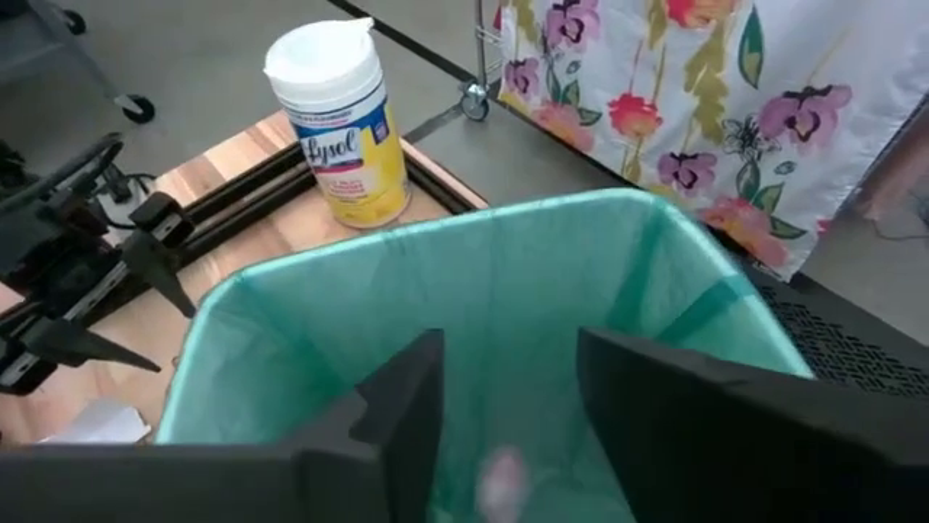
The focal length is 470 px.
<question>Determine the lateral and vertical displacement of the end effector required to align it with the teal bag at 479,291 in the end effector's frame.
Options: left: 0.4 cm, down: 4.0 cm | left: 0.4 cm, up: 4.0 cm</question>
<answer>left: 0.4 cm, down: 4.0 cm</answer>
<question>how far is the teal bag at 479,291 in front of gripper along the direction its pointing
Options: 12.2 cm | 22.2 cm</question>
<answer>12.2 cm</answer>
